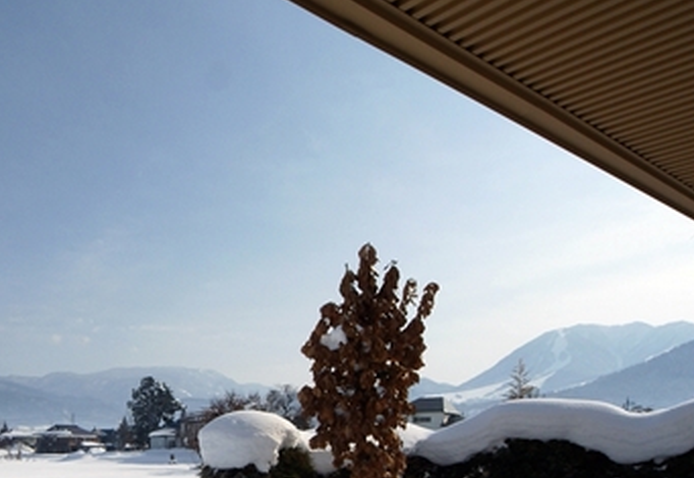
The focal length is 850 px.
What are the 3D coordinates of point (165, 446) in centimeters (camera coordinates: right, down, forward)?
(-821, 946, 3802)

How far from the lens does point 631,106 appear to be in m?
4.15

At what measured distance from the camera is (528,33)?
3514 millimetres

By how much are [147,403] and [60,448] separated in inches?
195

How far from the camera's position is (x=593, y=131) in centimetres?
441

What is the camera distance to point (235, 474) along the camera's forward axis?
35.1 ft

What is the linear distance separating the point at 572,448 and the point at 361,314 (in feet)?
13.0

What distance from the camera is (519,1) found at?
3.29m

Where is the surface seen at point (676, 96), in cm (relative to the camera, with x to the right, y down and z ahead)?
(155, -66, 401)

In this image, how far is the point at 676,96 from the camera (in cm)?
401

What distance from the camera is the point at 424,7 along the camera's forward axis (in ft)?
11.0

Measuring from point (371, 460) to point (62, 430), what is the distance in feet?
176

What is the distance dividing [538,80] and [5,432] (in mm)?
40749

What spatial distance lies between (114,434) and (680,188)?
159 ft

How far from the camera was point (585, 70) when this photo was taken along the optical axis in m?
3.79

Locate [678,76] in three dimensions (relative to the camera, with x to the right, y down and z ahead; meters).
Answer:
(1.48, -0.72, 3.82)

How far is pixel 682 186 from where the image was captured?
5112mm
